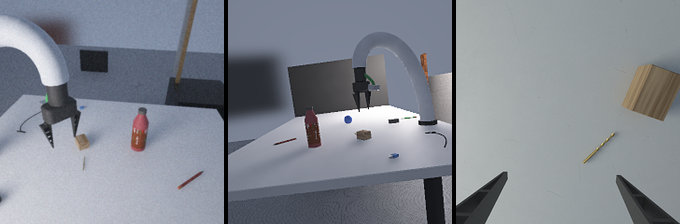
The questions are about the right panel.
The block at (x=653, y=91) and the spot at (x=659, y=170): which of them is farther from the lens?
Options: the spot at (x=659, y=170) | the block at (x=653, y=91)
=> the spot at (x=659, y=170)
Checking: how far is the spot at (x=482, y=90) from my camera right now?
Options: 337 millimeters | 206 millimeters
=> 206 millimeters
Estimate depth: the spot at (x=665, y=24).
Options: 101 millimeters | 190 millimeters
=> 190 millimeters
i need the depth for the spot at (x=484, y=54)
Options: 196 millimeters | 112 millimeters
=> 196 millimeters
